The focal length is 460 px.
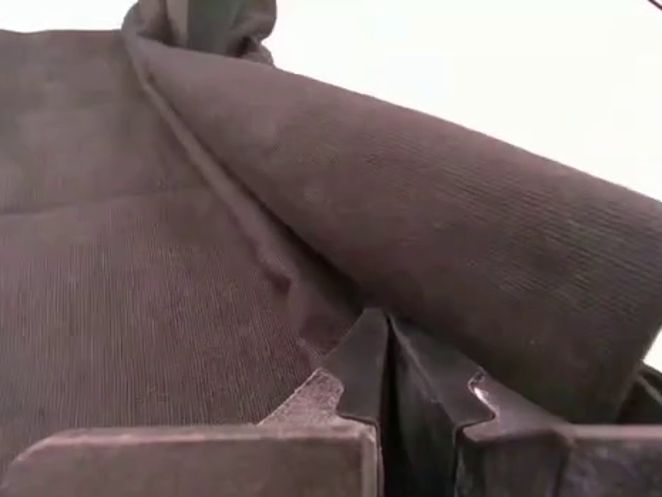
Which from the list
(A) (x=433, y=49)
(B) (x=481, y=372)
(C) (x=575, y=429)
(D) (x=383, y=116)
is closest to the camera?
(C) (x=575, y=429)

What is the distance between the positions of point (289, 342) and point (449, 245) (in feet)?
0.182

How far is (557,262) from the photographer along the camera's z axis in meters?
0.080

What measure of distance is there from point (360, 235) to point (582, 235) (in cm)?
4.7

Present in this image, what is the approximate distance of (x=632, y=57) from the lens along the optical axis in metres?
0.278

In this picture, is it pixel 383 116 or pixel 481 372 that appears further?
pixel 383 116

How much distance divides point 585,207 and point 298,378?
0.079 m

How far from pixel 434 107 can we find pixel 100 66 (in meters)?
0.154

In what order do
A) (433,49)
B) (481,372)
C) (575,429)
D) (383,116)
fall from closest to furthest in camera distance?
(575,429) → (481,372) → (383,116) → (433,49)

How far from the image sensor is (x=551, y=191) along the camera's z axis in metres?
0.082

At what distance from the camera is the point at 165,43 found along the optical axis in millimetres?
190

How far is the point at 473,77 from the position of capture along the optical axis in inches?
9.38

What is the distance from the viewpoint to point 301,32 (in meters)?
0.251

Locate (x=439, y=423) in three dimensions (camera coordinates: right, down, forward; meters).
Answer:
(0.016, 0.026, 0.067)

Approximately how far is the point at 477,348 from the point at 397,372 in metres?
0.018

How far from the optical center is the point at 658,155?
0.674ft

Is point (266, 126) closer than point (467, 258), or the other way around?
point (467, 258)

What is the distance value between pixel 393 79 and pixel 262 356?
0.162 m

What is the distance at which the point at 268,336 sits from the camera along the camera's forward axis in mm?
128

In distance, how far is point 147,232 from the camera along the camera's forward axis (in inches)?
5.84

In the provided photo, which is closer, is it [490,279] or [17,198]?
[490,279]

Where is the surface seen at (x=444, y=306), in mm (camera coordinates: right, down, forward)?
(24, 12, 96)

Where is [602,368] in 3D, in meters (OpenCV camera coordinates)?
(0.048, 0.021, 0.079)
